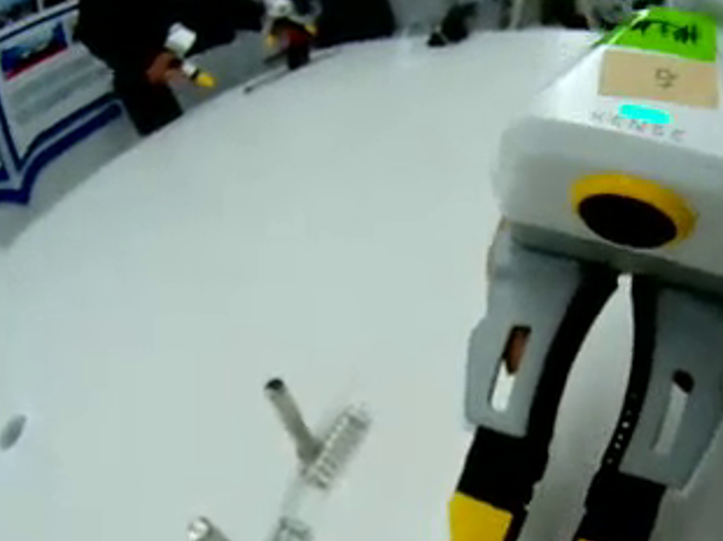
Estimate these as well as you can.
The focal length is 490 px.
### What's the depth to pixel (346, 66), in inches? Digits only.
50

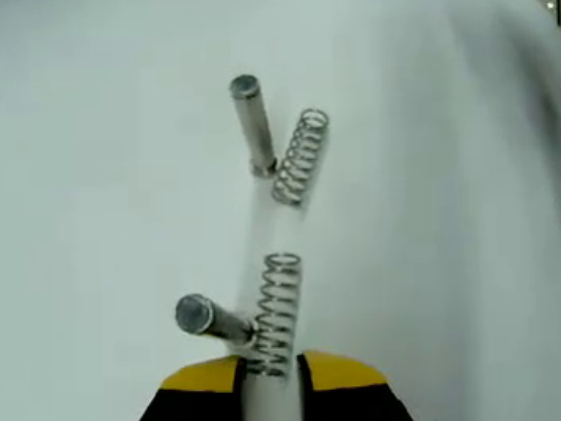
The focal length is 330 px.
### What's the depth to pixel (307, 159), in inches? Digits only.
7

